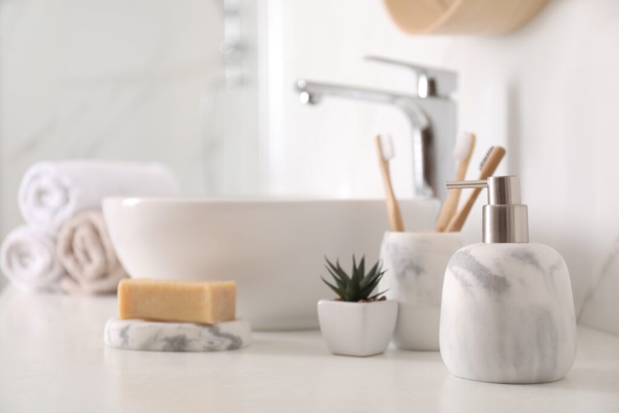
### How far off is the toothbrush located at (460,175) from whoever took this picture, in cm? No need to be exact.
105 centimeters.

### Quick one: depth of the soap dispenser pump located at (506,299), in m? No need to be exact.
0.86 meters.

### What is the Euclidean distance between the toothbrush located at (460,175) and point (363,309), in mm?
180 millimeters.

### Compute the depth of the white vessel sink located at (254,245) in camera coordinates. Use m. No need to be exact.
1.08 meters.

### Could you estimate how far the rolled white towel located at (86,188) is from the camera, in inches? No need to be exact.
60 inches.

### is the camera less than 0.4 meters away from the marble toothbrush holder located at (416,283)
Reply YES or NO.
NO.

